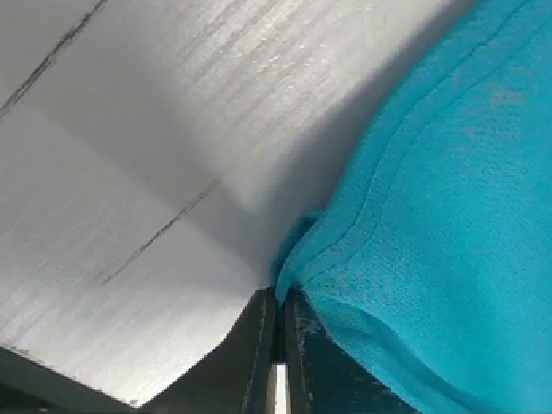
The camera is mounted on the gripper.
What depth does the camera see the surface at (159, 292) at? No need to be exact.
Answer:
15 centimeters
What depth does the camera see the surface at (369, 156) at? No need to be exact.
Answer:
14 centimeters
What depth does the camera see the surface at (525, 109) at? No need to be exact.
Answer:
14 centimeters
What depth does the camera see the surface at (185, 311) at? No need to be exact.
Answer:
15 centimeters
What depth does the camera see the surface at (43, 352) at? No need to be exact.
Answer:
15 centimeters
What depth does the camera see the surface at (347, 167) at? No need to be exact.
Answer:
14 centimeters
